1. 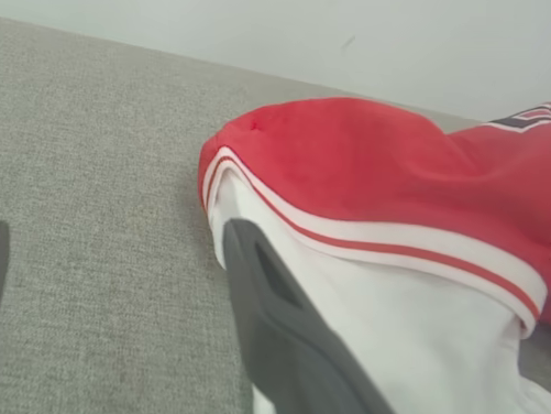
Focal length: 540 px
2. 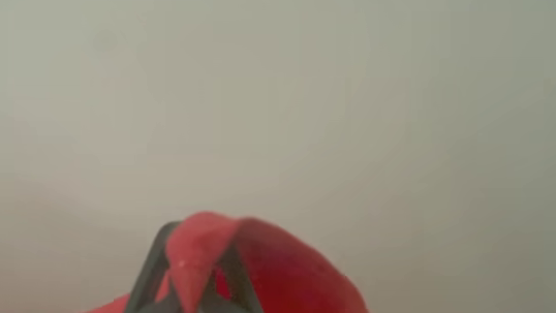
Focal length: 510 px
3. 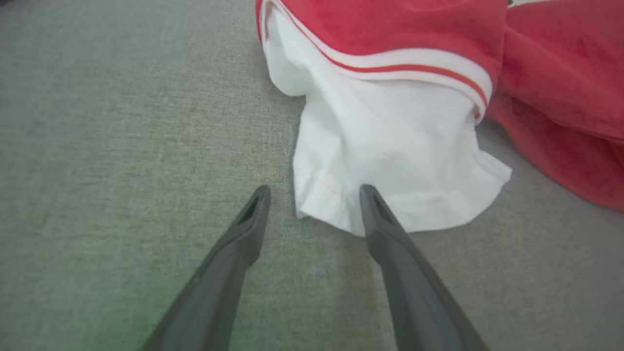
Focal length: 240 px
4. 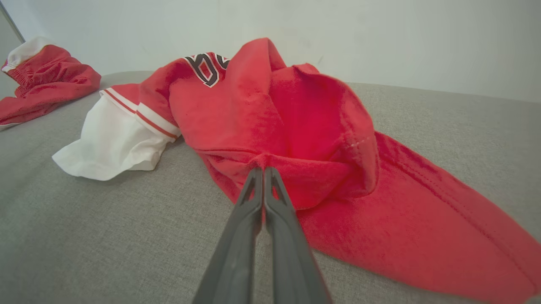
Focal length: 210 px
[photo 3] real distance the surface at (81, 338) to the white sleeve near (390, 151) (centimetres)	13.0
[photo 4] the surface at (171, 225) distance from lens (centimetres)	16.4
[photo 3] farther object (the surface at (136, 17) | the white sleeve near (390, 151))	surface at (136, 17)
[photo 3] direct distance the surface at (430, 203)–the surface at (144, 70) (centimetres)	16.5
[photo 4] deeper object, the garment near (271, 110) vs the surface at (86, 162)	surface at (86, 162)
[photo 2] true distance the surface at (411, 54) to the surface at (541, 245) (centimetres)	11.6
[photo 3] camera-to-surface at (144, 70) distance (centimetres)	12.5
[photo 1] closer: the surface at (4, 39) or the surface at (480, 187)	surface at (480, 187)
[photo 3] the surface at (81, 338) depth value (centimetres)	6.9
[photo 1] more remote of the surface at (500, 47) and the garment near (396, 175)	surface at (500, 47)
